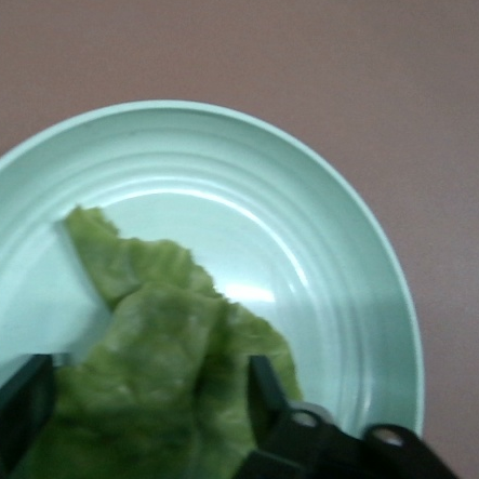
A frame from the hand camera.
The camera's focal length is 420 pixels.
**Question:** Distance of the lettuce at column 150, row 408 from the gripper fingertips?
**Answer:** 0.028 m

